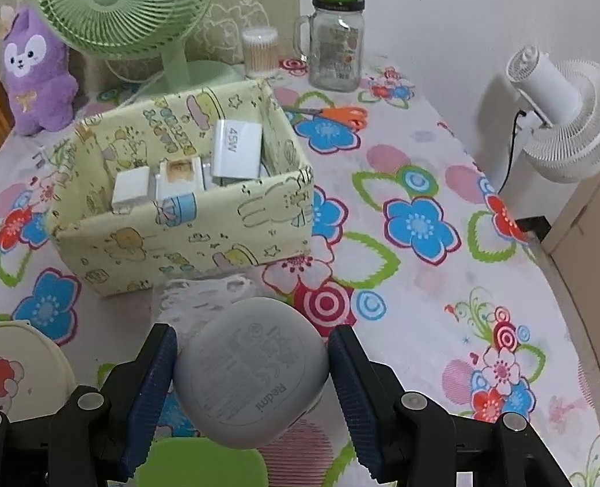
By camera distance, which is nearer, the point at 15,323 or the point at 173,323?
the point at 15,323

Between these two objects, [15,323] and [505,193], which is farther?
[505,193]

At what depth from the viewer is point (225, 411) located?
3.86 inches

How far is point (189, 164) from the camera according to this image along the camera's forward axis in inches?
13.65

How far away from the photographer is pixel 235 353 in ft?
0.352

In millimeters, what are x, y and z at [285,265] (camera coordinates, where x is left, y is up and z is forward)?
(13, -19, 309)

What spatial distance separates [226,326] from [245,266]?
0.594ft

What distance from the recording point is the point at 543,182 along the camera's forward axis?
104.9cm

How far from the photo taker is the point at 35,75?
378 millimetres

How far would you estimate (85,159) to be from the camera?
0.932 ft

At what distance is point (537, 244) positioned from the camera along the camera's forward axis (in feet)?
4.093

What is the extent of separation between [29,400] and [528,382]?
338 mm

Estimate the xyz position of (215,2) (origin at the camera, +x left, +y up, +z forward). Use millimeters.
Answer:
(122, 389, 464)

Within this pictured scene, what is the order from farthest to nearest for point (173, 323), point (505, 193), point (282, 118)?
point (505, 193)
point (282, 118)
point (173, 323)

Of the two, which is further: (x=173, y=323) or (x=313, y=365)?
(x=173, y=323)

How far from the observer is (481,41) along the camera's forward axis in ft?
1.939

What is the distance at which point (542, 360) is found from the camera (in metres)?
0.253

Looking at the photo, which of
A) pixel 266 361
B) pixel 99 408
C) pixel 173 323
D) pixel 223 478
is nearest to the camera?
pixel 99 408

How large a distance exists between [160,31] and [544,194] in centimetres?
135.0

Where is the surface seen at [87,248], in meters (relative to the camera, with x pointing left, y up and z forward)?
(0.150, -0.004, 0.219)

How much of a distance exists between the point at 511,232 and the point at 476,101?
532mm

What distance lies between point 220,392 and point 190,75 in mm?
501

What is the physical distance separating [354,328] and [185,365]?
0.190 metres
